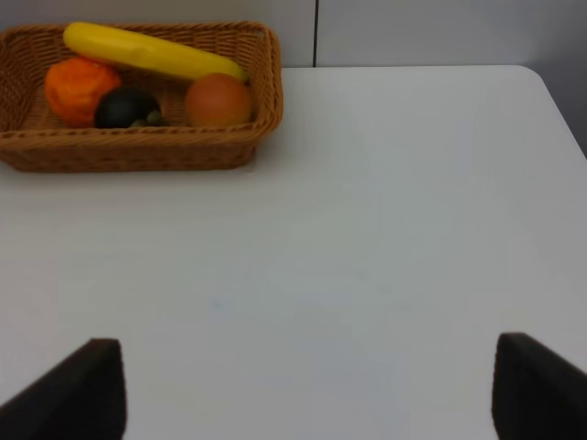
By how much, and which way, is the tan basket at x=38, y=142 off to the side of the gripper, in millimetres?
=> Estimate: 216 mm to the left.
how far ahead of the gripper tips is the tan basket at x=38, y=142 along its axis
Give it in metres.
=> About 0.359 m along the axis.
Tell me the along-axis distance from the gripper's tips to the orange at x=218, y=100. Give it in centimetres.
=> 41.8 cm from the fingertips.
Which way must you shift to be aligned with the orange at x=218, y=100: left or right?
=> Should be left.
